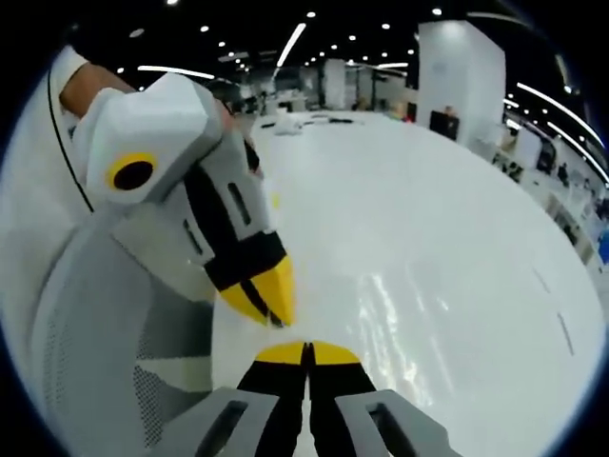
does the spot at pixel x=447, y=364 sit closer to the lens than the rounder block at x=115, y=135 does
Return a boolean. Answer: I can't tell, because I don't see any rounder block.
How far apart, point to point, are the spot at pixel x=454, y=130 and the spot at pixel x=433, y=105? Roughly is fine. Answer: Roughly 57 cm
